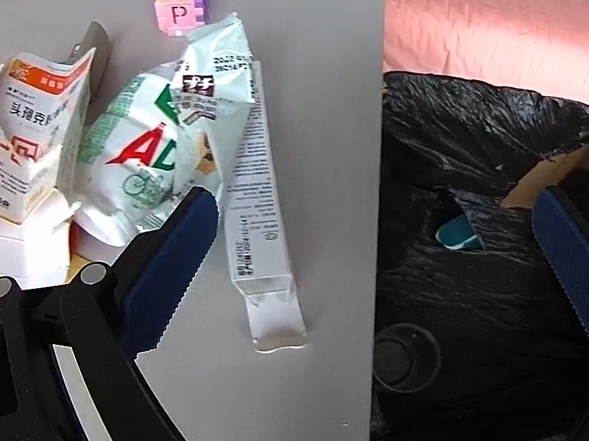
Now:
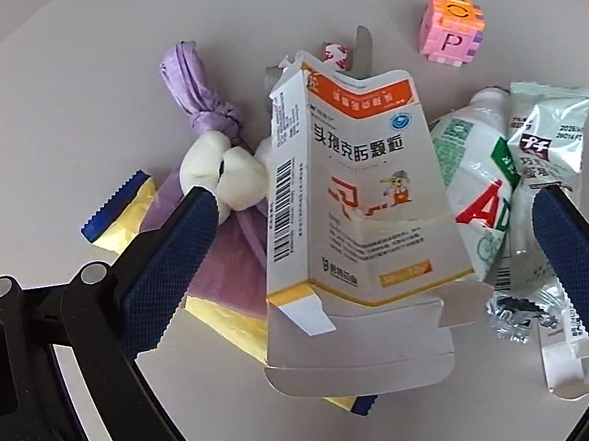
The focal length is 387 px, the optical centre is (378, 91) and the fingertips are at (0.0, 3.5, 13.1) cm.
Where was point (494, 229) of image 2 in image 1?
[151, 167]
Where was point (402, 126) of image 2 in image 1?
[73, 91]
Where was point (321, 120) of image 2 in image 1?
[20, 99]
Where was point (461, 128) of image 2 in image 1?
[136, 84]
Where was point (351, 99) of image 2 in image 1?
[58, 80]
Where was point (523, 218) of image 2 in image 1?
[180, 155]
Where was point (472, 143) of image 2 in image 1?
[140, 94]
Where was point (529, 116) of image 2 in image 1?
[186, 57]
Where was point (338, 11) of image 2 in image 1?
[107, 12]
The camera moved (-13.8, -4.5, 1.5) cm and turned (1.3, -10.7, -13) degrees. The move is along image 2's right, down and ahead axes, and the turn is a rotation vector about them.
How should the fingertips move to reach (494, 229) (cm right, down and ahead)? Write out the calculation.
In image 1: (151, 167)
Lens distortion: too large to triangulate
Estimated depth ≈ 16.4 cm
Right of the camera ≈ 5.3 cm
Down from the camera ≈ 6.4 cm
Offset = (right, down, depth) - fingertips = (5.3, 6.4, 16.4) - (0.0, 3.5, 13.1) = (5.3, 2.9, 3.3) cm
Would the fingertips close on that exact spot? no
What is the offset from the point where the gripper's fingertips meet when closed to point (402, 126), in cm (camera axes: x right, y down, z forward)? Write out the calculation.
In image 1: (73, 91)
Lens distortion: too large to triangulate
Estimated depth ≈ 17.0 cm
Right of the camera = (x - centre x) · depth / focal length = (402 - 378) · 17.0 / 387 = 1.1 cm
Down from the camera = (y - centre y) · depth / focal length = (126 - 91) · 17.0 / 387 = 1.5 cm
Offset = (right, down, depth) - fingertips = (1.1, 1.5, 17.0) - (0.0, 3.5, 13.1) = (1.1, -2.0, 3.9) cm
Would the fingertips close on that exact spot? no
